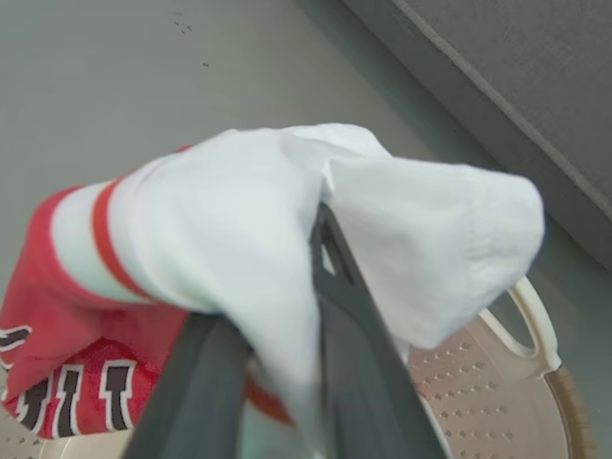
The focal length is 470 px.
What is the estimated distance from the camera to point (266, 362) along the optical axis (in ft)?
0.247

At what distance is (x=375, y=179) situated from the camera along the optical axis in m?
0.104

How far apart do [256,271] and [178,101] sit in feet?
1.360

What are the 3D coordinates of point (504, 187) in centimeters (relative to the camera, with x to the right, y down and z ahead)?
(4.3, -0.9, 10.6)

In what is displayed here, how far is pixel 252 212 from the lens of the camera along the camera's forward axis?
2.96 inches

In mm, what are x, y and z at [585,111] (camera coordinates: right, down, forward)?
(182, -77, 312)

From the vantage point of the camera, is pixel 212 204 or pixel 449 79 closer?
pixel 212 204

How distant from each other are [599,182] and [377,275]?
0.972ft

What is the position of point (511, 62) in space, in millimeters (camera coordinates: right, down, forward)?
(145, -118, 333)

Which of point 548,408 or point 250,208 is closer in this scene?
point 250,208

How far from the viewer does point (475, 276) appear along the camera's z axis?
0.345 ft

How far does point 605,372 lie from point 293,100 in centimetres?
37.2

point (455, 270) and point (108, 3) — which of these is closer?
point (455, 270)

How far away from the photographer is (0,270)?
364 mm

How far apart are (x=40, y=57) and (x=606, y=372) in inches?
23.61

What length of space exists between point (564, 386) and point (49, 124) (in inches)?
17.29

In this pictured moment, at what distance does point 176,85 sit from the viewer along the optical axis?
1.485 ft

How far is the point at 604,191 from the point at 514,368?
15.1 centimetres

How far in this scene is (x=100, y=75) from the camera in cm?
44.3

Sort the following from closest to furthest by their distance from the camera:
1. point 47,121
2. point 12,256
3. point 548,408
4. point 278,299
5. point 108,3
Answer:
point 278,299 < point 548,408 < point 12,256 < point 47,121 < point 108,3

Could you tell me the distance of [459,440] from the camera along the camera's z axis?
1.047ft

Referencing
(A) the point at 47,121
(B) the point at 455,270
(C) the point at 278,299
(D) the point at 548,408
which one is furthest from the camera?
(A) the point at 47,121

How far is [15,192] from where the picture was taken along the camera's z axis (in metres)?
0.388
